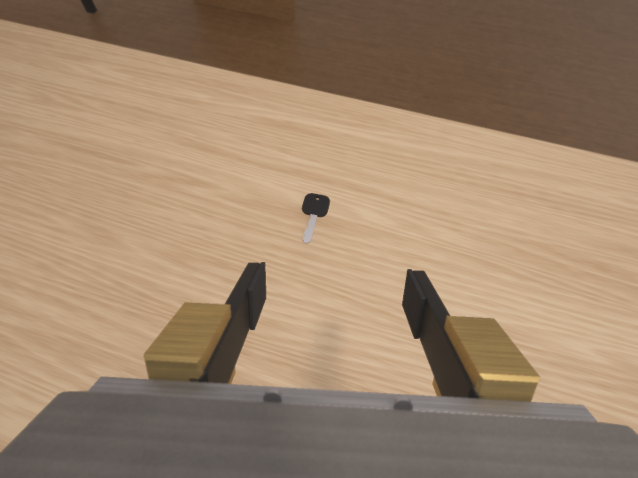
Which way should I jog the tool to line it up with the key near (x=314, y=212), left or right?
Left.
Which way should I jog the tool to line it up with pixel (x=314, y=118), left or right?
Left.
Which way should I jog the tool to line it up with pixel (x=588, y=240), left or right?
Right.
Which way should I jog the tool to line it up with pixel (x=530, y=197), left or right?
Right.
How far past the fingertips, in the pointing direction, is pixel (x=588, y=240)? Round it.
~15 centimetres.
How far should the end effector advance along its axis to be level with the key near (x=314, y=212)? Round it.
~15 centimetres.
